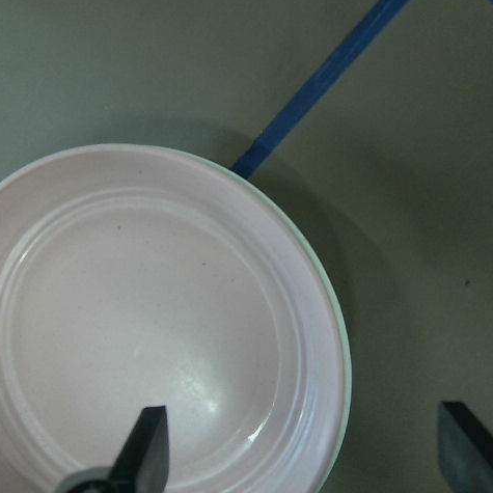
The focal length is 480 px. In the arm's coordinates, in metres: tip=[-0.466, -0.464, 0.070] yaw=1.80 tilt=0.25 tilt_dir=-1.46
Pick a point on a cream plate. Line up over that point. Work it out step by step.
Cream plate: at (122, 279)
Where the gripper would land: (323, 363)
Offset right in the image ≈ -0.104 m
Offset up in the image ≈ 0.034 m
Image right, in the arm's axes = (cos(yaw), sin(yaw)) = (cos(1.80), sin(1.80)) = (-0.227, 0.974)
Image up, in the arm's axes = (-sin(yaw), cos(yaw)) = (-0.974, -0.227)
Move = offset right * image right + offset up * image up = -0.104 * (-0.227, 0.974) + 0.034 * (-0.974, -0.227) = (-0.010, -0.109) m
Goal = tip + move = (-0.466, -0.464) + (-0.010, -0.109) = (-0.476, -0.573) m
Length of the move = sqrt((-0.010)^2 + (-0.109)^2) = 0.109 m
Lined up to begin with (within 0.02 m)? 0.109 >= 0.02, so no
